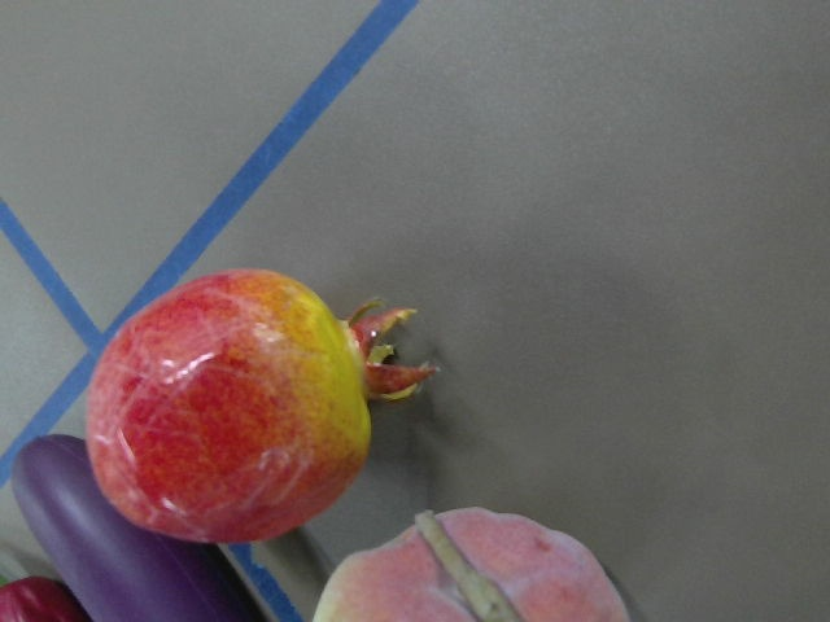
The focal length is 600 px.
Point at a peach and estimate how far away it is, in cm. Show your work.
Location: (468, 564)
Opposite edges: (340, 564), (601, 564)
Size in the image = 601 - 340 = 261 px
Real size ≈ 6.9 cm
Depth = focal length * real size / size in the image = 600 * 6.9 / 261 = 15.9 cm
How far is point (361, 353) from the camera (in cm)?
16.6
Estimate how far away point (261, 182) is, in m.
0.211
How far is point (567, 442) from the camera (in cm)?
18.3
